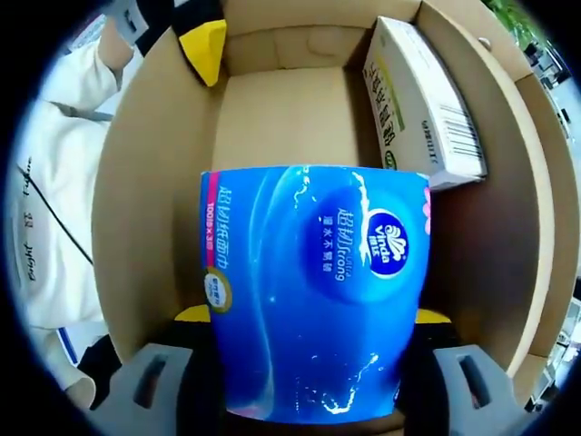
The surface at (396, 117) and the surface at (184, 291) are 15.7 cm apart.
In this image, the depth of the surface at (396, 117) is roughly 8.7 cm.
Along the optical axis, the surface at (269, 125) is offset behind the surface at (284, 210) by 6.4 cm.
The surface at (253, 212) appears at a camera distance of 6.2 cm.
From the viewpoint of this photo, the surface at (345, 168) is 6.0 cm away.
The actual distance between the surface at (345, 168) and the surface at (269, 125) is close to 9.2 cm.
Looking through the camera, the surface at (184, 291) is about 9.0 cm away.
